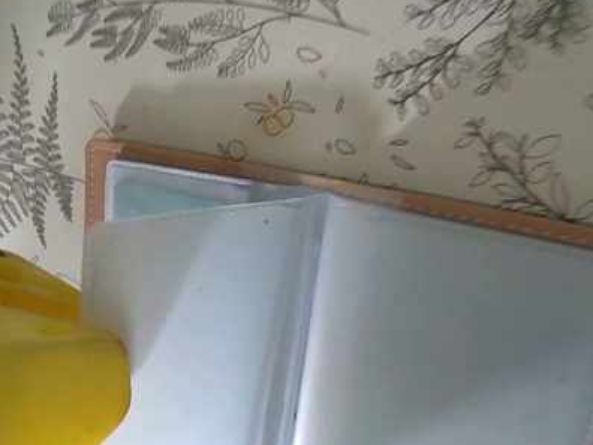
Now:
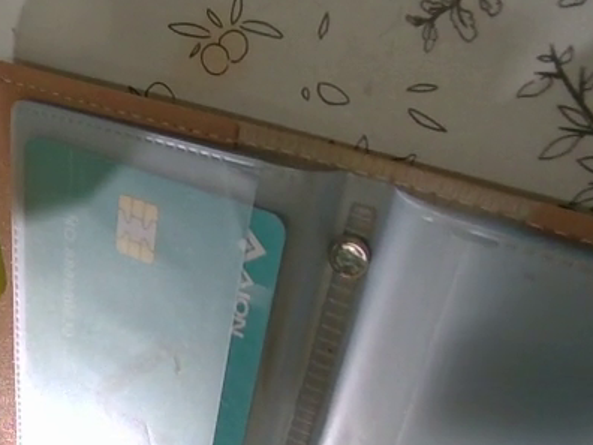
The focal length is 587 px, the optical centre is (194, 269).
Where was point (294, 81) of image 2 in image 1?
[321, 139]
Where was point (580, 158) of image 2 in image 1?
[493, 185]
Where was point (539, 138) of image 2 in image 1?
[469, 173]
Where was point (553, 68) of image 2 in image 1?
[473, 130]
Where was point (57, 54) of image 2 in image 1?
[171, 122]
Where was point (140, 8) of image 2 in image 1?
[226, 93]
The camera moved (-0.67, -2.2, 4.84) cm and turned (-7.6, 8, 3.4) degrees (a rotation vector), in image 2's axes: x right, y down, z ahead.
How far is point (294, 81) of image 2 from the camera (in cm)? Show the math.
Match in image 1: (321, 139)
Lens distortion: small
With the camera's turn undone = (321, 139) rotated by (7.6, -8, -3.4) degrees = (230, 53)
Shift in x = 230 − 294 = -64 px
Pixels from centre = 230 − 194 = 36 px
Depth = (focal length × move right − pixels from centre × move ahead) ÷ shift = (587 × (-0.67) − 36 × 4.84) ÷ (-64) = (-393.29 − 174.24) ÷ (-64) = -567.53 ÷ (-64) = 8.9 cm
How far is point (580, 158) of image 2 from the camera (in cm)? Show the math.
Match in image 1: (493, 185)
Lens distortion: small
With the camera's turn undone = (493, 185) rotated by (7.6, -8, -3.4) degrees = (395, 96)
Shift in x = 395 − 580 = -185 px
Pixels from centre = 395 − 194 = 201 px
Depth = (focal length × move right − pixels from centre × move ahead) ÷ shift = (587 × (-0.67) − 201 × 4.84) ÷ (-185) = (-393.29 − 972.84) ÷ (-185) = -1366.13 ÷ (-185) = 7.4 cm
